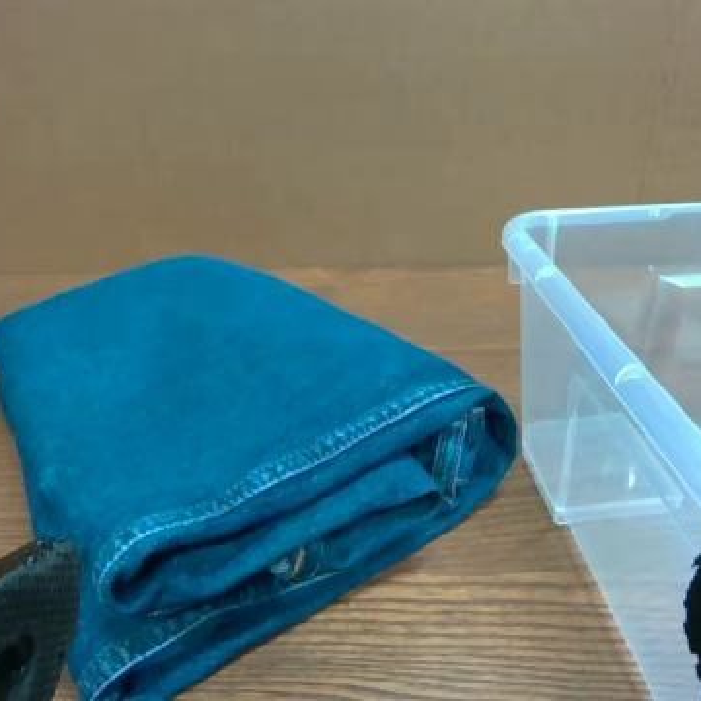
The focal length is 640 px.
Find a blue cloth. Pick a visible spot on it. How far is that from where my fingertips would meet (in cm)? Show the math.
Where the fingertips would meet: pixel (375, 575), depth ≈ 9.5 cm
Blue cloth: pixel (259, 446), depth ≈ 28.5 cm
Ahead = object depth - fingertip depth = 28.5 - 9.5 = 19.0 cm
Right of the fingertips ≈ -5.4 cm
Down from the fingertips ≈ 0.9 cm
Straight-line distance = √(ahead² + right² + down²) = √(19.0² + (-5.4)² + 0.9²) = 19.8 cm
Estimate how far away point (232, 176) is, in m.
0.579
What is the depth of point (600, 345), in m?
0.220
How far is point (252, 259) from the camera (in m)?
0.617
